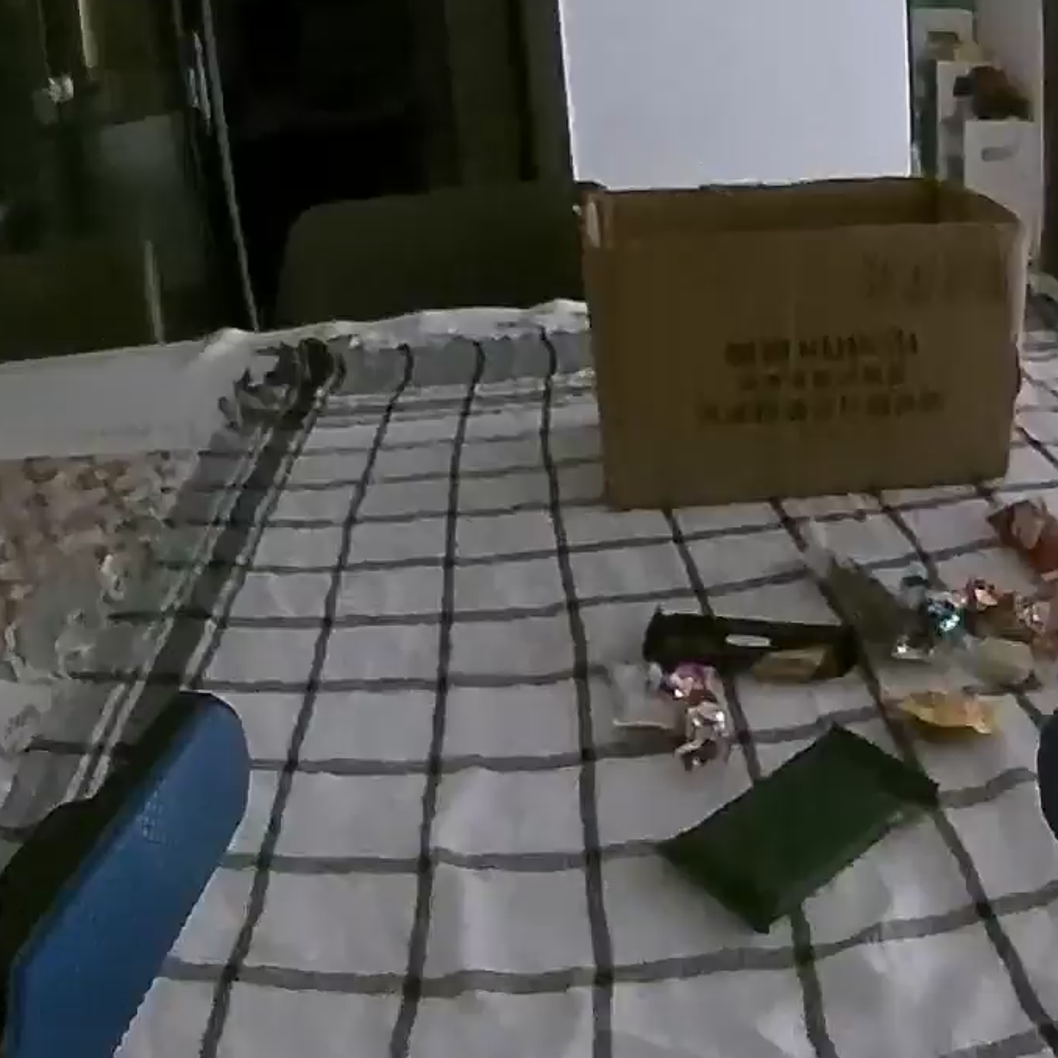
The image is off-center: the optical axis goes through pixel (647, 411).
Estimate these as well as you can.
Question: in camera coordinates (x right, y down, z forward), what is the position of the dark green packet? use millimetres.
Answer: (55, 131, 299)

